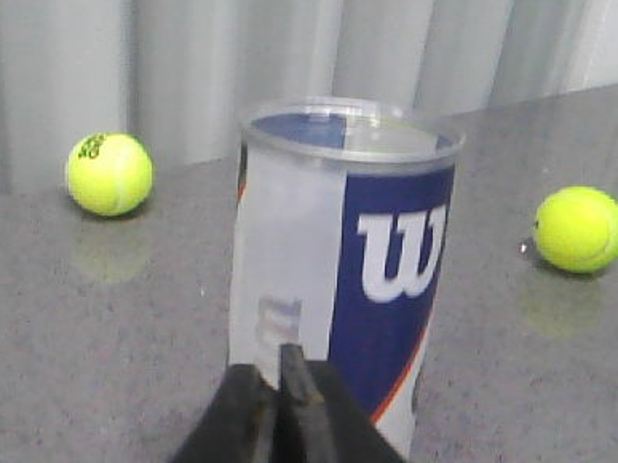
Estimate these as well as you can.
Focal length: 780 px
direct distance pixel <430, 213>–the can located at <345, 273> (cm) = 3.2
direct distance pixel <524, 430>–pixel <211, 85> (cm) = 40.7
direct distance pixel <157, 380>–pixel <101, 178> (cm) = 17.8
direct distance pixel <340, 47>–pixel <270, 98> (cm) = 8.9
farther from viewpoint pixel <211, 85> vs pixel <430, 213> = pixel <211, 85>
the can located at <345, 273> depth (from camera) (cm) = 24.3
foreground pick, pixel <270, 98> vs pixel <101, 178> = pixel <101, 178>
